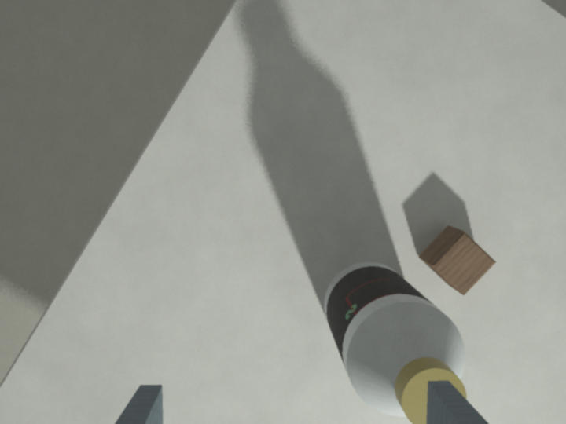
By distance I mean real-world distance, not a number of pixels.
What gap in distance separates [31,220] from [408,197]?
0.99 m

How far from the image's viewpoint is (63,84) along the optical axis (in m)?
1.08

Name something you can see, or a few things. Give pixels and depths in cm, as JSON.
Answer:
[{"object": "cube", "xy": [457, 259], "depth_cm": 34.2}, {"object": "bottle", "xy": [391, 340], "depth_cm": 25.4}]

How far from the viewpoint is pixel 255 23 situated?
352 millimetres

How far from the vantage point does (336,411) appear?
1.263 feet

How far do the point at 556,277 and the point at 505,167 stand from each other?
0.309ft

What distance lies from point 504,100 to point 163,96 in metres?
0.86

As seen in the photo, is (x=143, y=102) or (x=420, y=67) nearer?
(x=420, y=67)

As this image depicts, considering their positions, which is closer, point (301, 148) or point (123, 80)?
point (301, 148)

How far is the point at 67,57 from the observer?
3.530 ft

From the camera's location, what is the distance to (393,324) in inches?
10.24

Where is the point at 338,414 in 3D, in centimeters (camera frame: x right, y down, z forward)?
(4.3, 15.6, 38.5)

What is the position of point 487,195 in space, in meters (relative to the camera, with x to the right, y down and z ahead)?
(0.152, -0.013, 0.371)

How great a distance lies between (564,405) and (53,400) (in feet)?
1.29

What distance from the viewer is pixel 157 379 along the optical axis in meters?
0.38

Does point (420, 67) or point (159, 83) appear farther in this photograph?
point (159, 83)

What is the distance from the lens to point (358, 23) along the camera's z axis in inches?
13.96

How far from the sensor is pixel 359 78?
0.36 meters
